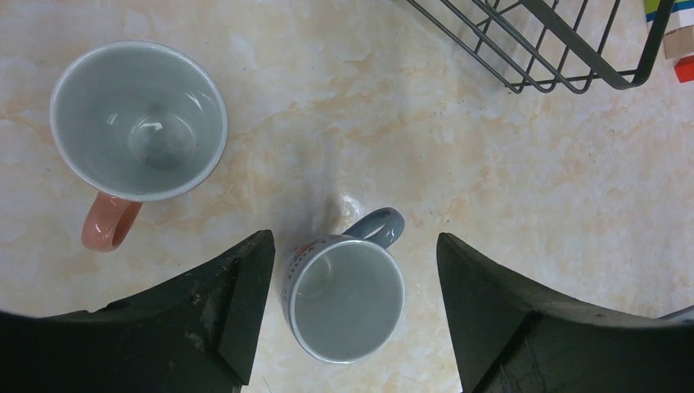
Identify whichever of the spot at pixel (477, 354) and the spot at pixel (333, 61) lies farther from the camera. the spot at pixel (333, 61)
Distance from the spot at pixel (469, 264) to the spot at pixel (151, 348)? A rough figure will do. ~0.08 m
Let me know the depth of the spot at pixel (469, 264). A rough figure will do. ~0.11 m
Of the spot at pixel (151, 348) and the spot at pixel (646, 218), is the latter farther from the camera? yep
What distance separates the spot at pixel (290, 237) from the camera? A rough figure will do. ~0.27 m
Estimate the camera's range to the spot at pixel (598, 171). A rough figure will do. ~0.41 m
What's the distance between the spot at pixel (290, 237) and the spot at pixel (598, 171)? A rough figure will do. ~0.37 m
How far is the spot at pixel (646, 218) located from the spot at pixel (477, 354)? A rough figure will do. ~0.49 m
